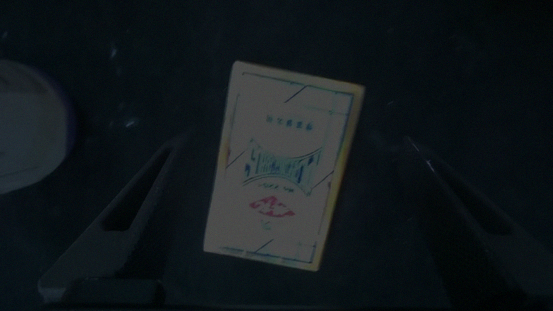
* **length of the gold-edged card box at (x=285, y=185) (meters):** 0.093
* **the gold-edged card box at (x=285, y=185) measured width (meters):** 0.059
